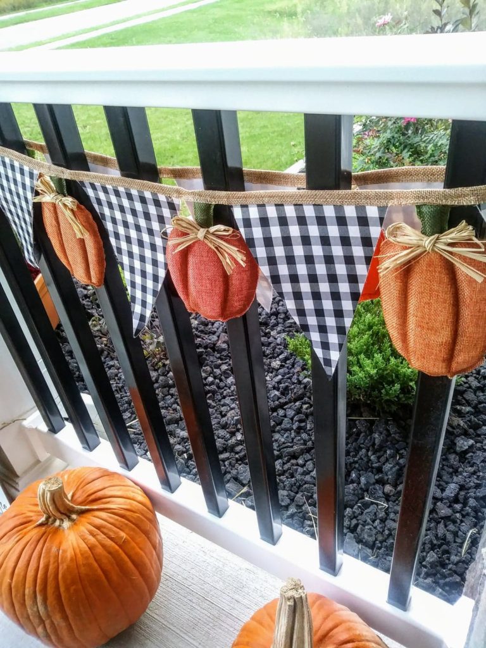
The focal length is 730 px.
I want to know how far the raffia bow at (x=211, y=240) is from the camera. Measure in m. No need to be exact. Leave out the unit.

1.01

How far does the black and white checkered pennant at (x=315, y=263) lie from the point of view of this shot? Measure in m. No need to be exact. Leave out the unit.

0.97

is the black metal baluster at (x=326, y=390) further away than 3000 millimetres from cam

No

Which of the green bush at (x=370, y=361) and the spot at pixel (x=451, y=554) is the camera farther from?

green bush at (x=370, y=361)

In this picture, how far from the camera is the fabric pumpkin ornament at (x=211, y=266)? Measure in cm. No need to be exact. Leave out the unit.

102

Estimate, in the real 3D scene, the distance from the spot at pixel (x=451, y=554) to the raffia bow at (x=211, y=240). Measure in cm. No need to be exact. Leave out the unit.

101

